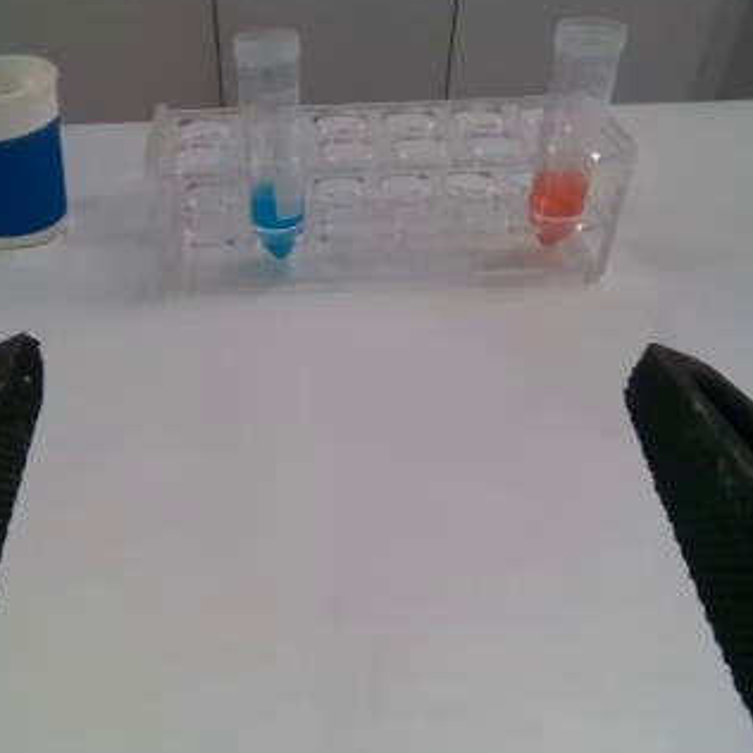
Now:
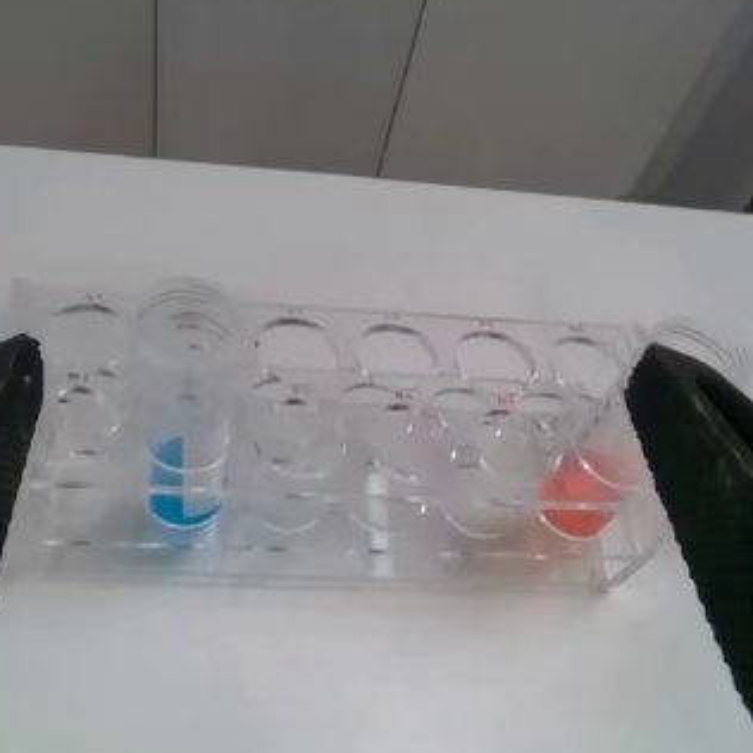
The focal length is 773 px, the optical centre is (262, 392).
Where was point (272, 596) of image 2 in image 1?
[346, 298]
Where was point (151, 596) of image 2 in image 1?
[260, 303]
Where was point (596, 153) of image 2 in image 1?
hidden
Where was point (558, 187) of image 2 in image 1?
hidden
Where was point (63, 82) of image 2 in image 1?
hidden
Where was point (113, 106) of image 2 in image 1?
hidden
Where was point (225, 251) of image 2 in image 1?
hidden
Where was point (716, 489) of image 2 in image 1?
on the gripper
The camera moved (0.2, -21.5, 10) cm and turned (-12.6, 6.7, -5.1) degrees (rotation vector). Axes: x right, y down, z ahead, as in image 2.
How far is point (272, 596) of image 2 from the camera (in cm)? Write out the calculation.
In image 1: (346, 298)
Lens distortion: small
Corrected for the turn = (346, 298) rotated by (12.6, -6.7, 5.1) degrees = (273, 123)
Parallax in y = 123 − 596 = -473 px
Pixels from centre = 123 − 392 = -269 px
Depth = (focal length × move down − pixels from centre × move ahead) / parallax = (773 × (-21.5) − (-269) × 10) / (-473) = (-16619.5 − (-2690)) / (-473) = -13929.5 / (-473) = 29.4 cm
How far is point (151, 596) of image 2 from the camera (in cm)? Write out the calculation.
In image 1: (260, 303)
Lens distortion: small
Corrected for the turn = (260, 303) rotated by (12.6, -6.7, 5.1) degrees = (183, 118)
Parallax in y = 118 − 596 = -478 px
Pixels from centre = 118 − 392 = -274 px
Depth = (focal length × move down − pixels from centre × move ahead) / parallax = (773 × (-21.5) − (-274) × 10) / (-478) = (-16619.5 − (-2740)) / (-478) = -13879.5 / (-478) = 29.0 cm
